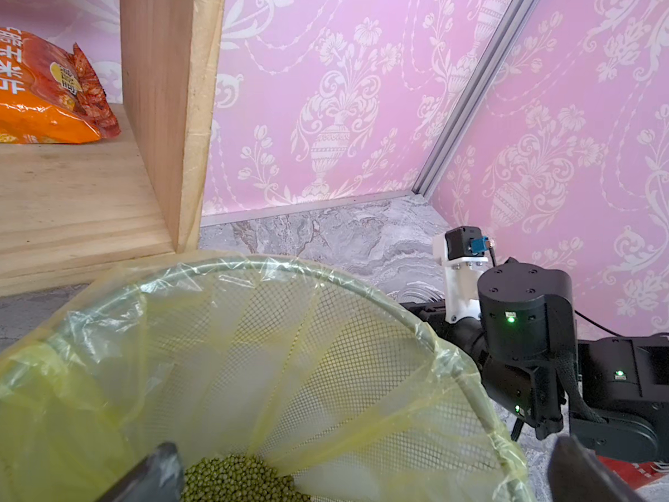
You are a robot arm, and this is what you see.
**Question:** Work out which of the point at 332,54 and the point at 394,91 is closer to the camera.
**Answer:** The point at 332,54, I think.

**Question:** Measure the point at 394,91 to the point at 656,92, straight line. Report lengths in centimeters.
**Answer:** Around 42.7 centimetres.

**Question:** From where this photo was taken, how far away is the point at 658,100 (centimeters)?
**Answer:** 55.3 centimetres, roughly.

